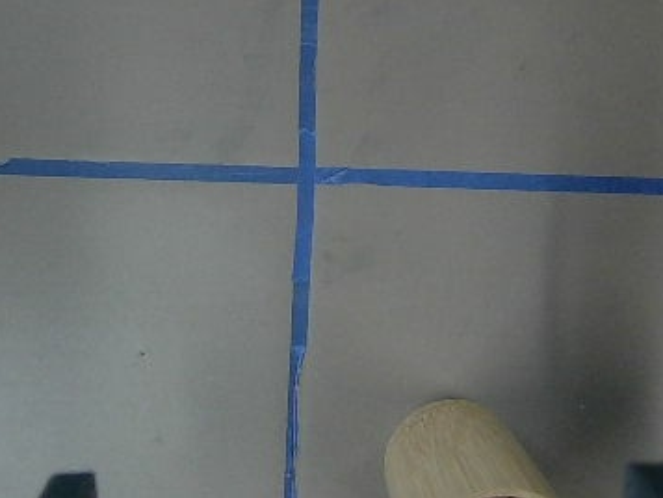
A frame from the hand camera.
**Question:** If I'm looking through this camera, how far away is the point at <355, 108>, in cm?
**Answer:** 49.6

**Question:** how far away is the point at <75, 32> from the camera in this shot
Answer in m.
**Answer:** 0.483

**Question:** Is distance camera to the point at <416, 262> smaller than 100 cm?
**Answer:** Yes.

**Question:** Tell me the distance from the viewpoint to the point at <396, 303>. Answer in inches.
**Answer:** 20.2

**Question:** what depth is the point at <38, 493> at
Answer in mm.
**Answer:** 523

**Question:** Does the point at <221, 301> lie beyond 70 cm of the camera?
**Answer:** No.

